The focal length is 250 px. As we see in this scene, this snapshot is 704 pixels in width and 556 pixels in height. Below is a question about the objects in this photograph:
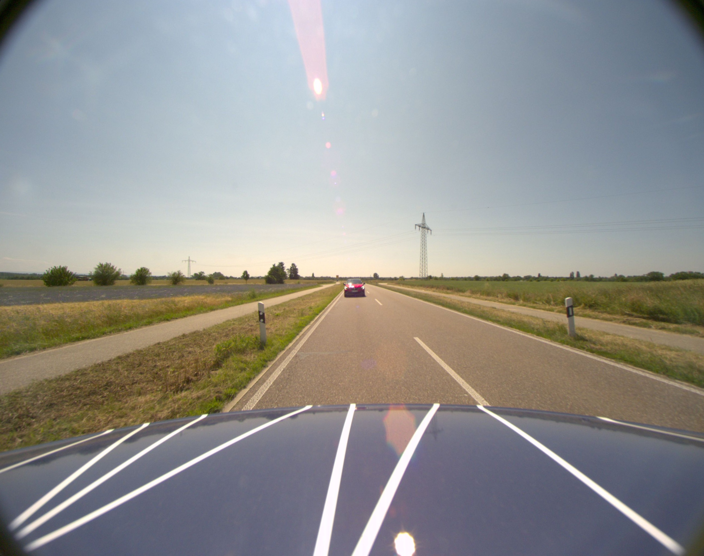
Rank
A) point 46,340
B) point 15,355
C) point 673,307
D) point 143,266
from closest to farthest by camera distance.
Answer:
1. point 15,355
2. point 46,340
3. point 673,307
4. point 143,266

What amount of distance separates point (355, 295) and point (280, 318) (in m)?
12.8

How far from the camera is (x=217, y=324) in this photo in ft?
33.6

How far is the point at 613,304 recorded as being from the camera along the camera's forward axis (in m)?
11.3

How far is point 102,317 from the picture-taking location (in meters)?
9.47

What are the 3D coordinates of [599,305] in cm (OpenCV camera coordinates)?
(1168, 118, 1174)

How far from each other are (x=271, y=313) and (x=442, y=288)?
25.9m

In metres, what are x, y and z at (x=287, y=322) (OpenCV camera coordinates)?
(-2.61, 1.67, 9.83)

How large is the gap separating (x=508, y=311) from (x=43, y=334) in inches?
732

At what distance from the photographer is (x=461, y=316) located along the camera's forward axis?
10.1 meters

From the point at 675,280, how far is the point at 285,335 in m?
31.1

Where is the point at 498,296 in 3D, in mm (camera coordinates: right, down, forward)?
(11751, 1247, 20043)

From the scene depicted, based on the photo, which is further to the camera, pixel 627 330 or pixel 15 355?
pixel 627 330

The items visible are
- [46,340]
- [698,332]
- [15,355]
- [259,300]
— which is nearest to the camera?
[15,355]

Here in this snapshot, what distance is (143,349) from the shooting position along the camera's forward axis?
660 centimetres

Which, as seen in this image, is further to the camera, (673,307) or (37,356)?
(673,307)

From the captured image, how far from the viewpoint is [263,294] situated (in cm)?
2447

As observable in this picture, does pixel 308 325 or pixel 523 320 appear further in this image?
pixel 523 320

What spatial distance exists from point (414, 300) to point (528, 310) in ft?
22.2

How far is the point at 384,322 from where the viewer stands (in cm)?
931

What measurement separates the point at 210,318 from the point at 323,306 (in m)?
5.78

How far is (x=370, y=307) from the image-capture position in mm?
13849

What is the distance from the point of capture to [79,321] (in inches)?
341
